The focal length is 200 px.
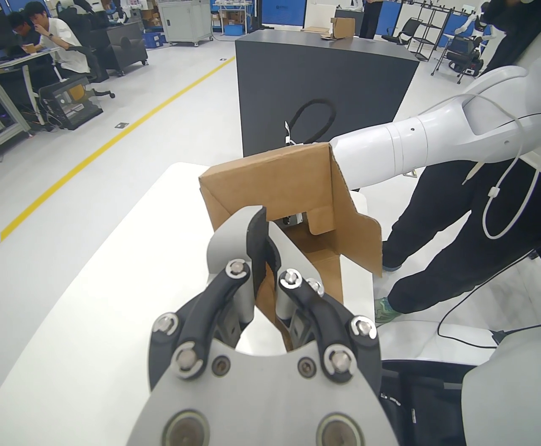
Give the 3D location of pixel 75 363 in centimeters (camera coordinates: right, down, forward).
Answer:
(-31.9, 23.4, 31.1)

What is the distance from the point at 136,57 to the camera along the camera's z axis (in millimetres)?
3225

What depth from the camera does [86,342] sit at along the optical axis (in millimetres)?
333

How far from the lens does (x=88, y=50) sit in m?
2.093

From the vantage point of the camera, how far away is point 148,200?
21.03 inches

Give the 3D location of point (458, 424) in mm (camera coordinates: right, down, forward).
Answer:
(557, 570, 483)

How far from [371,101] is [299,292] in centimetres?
101.4

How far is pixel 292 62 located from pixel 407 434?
4.466 ft

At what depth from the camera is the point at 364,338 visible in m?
0.073

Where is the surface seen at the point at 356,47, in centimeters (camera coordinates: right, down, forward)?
(36.7, -70.3, 75.5)

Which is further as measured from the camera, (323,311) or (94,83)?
(94,83)

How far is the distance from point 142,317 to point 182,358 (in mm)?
378

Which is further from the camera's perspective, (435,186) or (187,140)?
(187,140)

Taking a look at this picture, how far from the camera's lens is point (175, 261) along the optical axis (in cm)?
43.1

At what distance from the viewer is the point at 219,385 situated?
6.2 cm

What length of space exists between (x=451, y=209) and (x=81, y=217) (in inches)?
78.08

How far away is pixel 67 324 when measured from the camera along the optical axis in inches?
13.64

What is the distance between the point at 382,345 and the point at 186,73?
417.3 centimetres

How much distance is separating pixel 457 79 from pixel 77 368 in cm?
630.8

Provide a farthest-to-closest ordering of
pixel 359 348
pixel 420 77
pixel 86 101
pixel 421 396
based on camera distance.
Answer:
pixel 420 77 > pixel 86 101 > pixel 421 396 > pixel 359 348

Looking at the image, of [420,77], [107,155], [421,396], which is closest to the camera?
[421,396]

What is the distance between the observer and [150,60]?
12.184ft

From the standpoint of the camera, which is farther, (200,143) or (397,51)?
(200,143)
